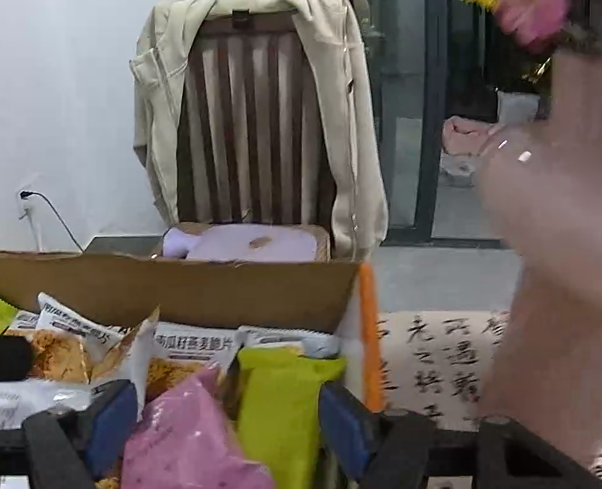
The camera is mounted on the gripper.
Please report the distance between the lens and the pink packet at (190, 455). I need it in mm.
About 171 mm from the camera.
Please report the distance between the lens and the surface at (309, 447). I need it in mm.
About 190 mm from the camera.
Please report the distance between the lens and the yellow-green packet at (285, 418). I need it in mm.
About 199 mm from the camera.
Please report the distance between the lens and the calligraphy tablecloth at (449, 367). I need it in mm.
About 279 mm from the camera.
